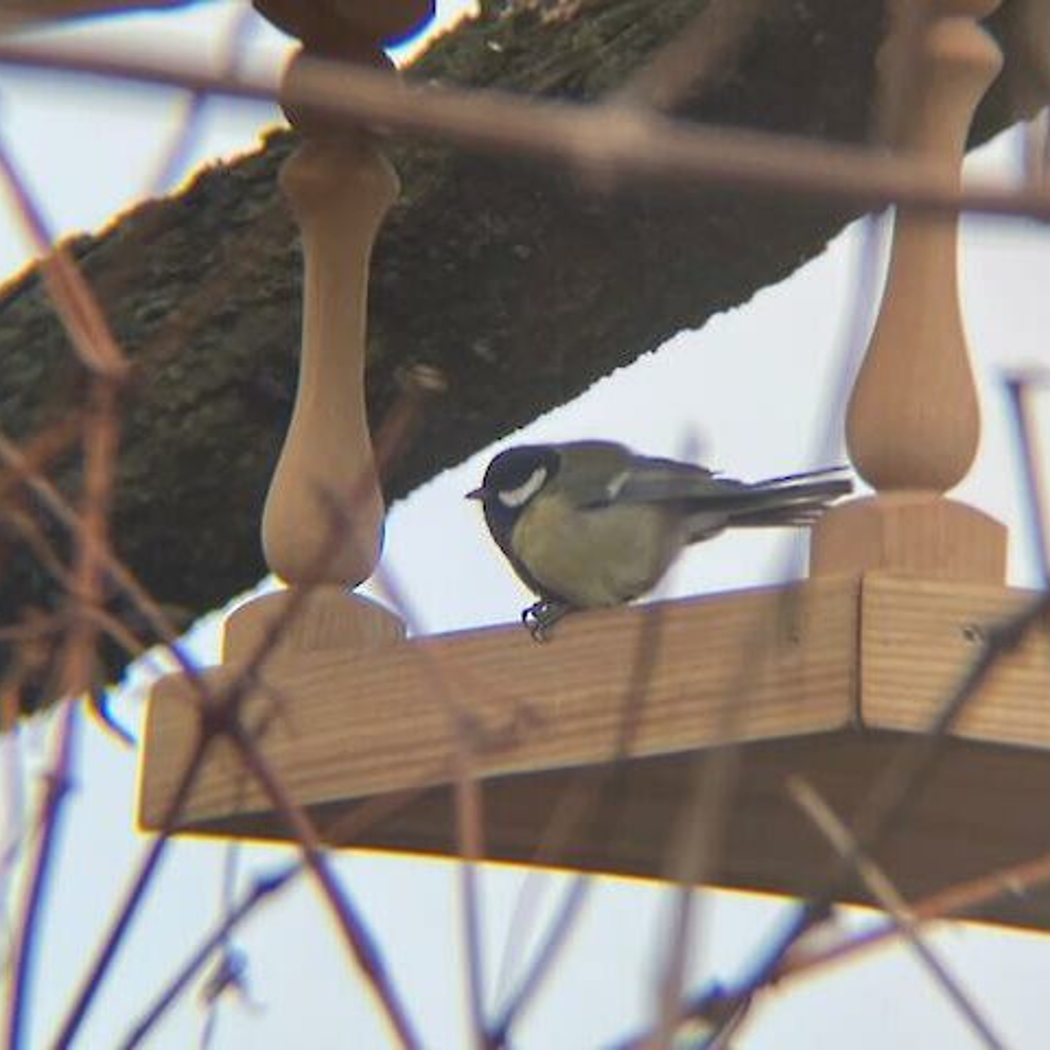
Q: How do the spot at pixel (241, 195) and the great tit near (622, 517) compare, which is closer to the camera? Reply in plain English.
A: The great tit near (622, 517), by the look of it.
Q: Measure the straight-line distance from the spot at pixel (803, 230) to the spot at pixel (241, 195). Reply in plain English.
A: Just about 0.9 feet.
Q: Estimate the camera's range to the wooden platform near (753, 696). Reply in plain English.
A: Close to 5.6 feet.
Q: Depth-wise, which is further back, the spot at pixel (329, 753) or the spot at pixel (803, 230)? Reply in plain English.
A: The spot at pixel (803, 230) lies farther out.
